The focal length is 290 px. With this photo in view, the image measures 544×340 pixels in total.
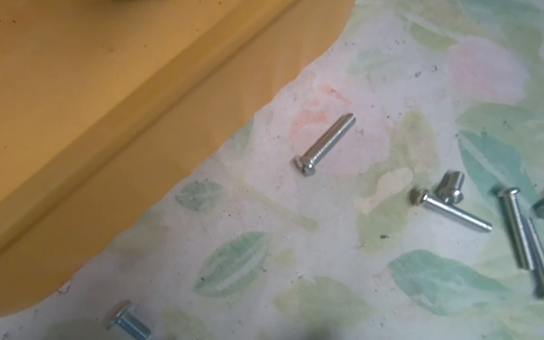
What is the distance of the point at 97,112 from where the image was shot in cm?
13.9

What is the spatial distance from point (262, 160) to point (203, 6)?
0.261 feet

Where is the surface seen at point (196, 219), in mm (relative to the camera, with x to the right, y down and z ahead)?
(-33, 21, 126)

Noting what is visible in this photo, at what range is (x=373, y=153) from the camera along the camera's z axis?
130 mm

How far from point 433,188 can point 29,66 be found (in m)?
0.194

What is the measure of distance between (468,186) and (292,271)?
85 millimetres

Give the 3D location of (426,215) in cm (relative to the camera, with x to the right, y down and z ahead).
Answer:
(6.7, 1.9, 12.1)

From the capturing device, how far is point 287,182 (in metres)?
0.128

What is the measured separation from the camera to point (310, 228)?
12.2 cm

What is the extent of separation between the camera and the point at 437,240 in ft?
0.386

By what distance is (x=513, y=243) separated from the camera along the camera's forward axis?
11.6cm

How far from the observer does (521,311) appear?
0.108 metres

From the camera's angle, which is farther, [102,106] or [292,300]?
[102,106]

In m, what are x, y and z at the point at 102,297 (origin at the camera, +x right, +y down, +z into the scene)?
(-0.070, 0.050, 0.119)

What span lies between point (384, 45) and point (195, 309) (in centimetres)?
14.2

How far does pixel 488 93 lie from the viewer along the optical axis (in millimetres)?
135

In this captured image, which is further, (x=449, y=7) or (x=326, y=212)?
(x=449, y=7)

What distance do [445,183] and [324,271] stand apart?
0.065 meters

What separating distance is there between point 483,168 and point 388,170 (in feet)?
0.138

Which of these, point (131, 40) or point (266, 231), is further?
point (131, 40)

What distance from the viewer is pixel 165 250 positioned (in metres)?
0.123
